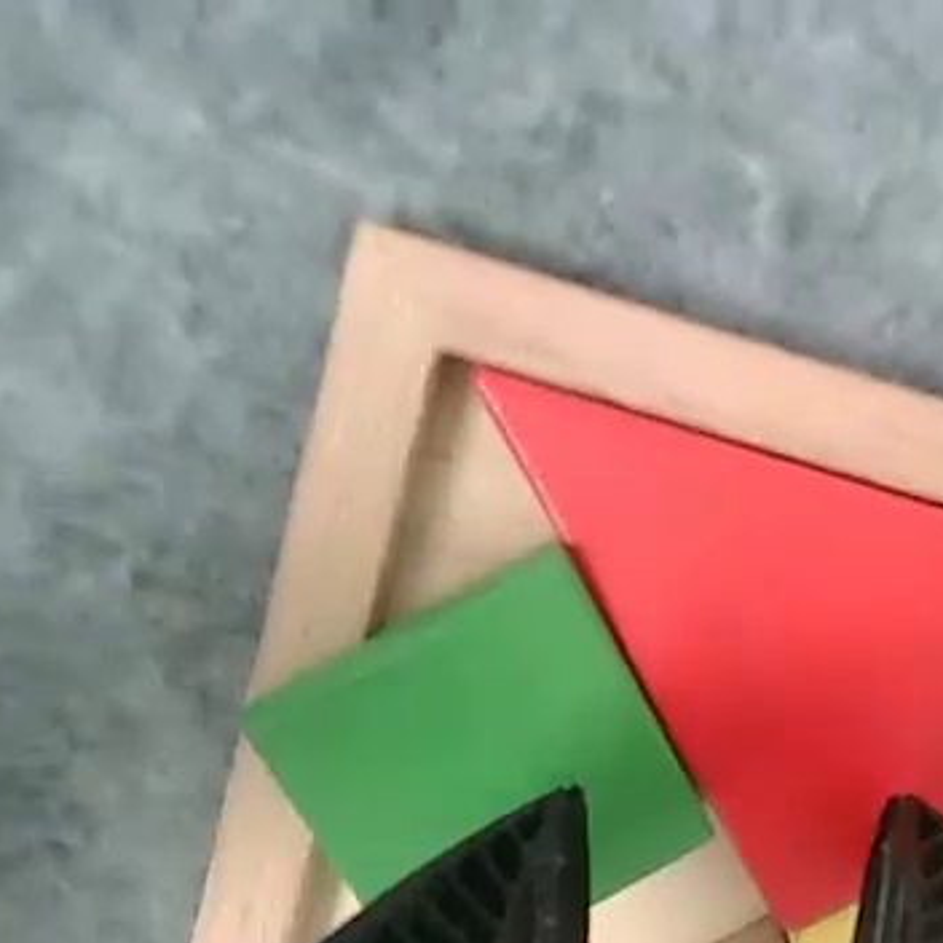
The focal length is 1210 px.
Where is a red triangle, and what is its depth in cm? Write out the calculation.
Position in the image: (845, 644)
Edge pixels: (793, 925), (922, 503)
Apparent size = sqrt((922 - 793)^2 + (925 - 503)^2) = 441 px
Actual size: about 4.7 cm
Distance = focal length * actual size / apparent size = 1210 * 4.7 / 441 = 12.9 cm
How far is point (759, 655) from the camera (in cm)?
12.6
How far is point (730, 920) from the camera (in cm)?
13.8
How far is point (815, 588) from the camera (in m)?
0.124
